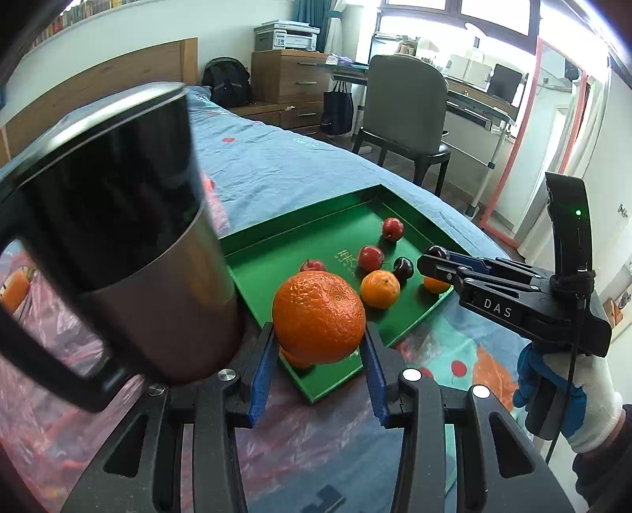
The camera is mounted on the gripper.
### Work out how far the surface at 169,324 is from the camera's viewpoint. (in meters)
0.139 m.

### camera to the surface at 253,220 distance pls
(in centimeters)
35.5 cm.

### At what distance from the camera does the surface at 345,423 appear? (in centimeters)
18.2 cm.

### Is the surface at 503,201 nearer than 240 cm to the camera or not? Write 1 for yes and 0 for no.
1

